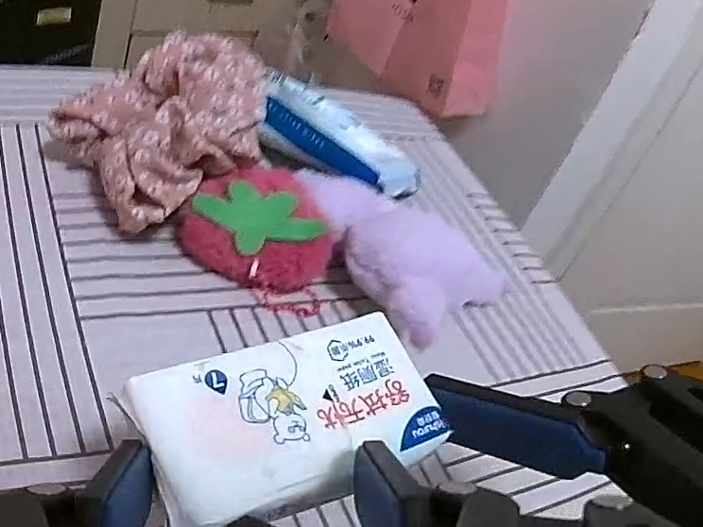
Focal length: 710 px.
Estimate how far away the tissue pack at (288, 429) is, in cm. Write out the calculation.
Real size ≈ 4.2 cm
Edges: (263, 344), (311, 505)
Apparent size = √((311 − 263)² + (505 − 344)²) = 168 px
Distance = focal length × real size / apparent size = 710 × 4.2 / 168 = 17.8 cm
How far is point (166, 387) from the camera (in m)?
0.167
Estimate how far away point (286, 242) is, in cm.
29.9
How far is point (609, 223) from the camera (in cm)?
95.2
